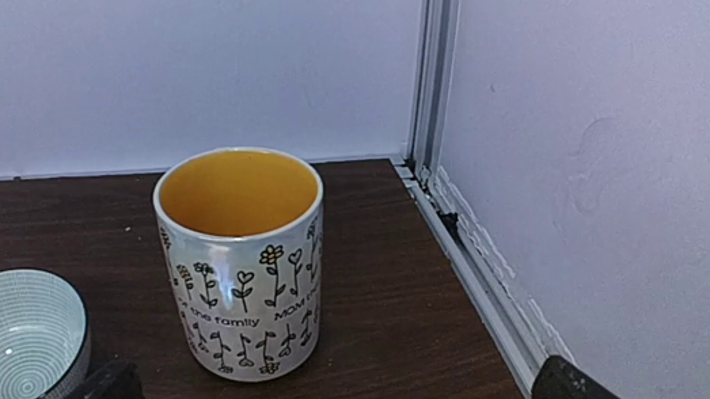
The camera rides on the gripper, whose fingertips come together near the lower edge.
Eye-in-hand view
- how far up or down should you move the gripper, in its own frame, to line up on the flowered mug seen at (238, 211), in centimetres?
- 5.9 centimeters down.
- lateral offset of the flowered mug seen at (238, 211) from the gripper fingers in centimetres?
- 5.7 centimeters to the left.
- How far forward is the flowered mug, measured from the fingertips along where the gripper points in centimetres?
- 17.3 centimeters.
